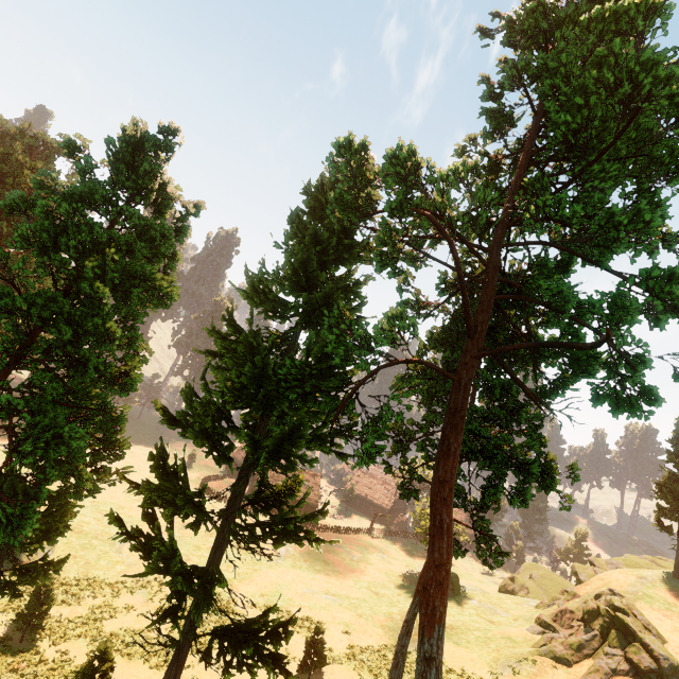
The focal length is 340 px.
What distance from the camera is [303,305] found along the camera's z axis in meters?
17.8

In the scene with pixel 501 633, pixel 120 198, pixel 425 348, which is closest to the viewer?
pixel 120 198

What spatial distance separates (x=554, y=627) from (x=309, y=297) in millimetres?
37935

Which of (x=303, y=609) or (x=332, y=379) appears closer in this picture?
(x=332, y=379)

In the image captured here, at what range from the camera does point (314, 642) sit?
2345cm

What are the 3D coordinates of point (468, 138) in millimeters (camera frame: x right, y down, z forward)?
(7623, -11890, 20078)

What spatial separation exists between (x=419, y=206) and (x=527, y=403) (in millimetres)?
13528

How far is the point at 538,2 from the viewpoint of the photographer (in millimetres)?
14594

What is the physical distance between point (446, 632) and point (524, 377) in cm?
2919

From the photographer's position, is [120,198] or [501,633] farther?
[501,633]

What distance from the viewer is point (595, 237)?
13016mm

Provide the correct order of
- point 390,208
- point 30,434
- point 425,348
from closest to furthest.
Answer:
point 30,434 → point 390,208 → point 425,348

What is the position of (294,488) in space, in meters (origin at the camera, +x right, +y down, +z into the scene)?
(-2.73, 9.04, 20.58)

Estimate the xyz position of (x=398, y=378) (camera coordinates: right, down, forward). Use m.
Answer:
(2.79, 1.84, 16.11)

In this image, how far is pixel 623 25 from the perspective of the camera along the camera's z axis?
36.4 feet

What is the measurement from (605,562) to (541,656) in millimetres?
19093

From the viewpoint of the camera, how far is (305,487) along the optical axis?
212ft

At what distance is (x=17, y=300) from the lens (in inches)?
342

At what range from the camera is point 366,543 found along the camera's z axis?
2202 inches

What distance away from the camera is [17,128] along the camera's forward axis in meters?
33.0

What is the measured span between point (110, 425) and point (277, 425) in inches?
245

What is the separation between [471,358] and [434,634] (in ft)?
29.9

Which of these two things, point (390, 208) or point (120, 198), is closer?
point (120, 198)
